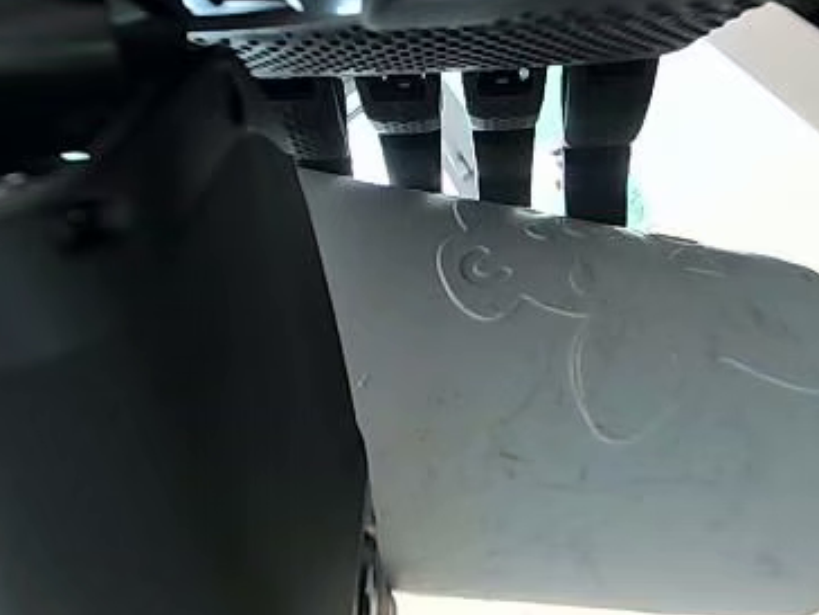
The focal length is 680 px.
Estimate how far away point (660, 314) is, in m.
0.099
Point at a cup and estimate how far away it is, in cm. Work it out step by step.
Position in the image: (624, 429)
Opposite edges: (543, 602), (610, 229)
Size in pixels = √((610 - 543)² + (602 - 229)²) = 379 px
Actual size ≈ 5.4 cm
Distance = focal length · actual size / size in pixels = 680 · 5.4 / 379 = 9.7 cm
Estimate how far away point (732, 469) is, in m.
0.094
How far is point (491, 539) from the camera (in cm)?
9.0
